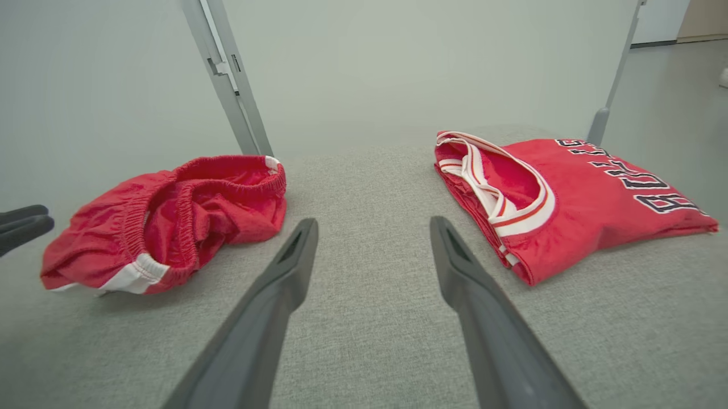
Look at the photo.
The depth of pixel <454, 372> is 6.6 inches.
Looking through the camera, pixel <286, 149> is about 29.5 inches away.
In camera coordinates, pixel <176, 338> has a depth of 7.9 inches.
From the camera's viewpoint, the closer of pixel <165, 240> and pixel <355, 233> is pixel <165, 240>.
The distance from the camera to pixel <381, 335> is 7.4 inches.
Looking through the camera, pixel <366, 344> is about 7.3 inches away.
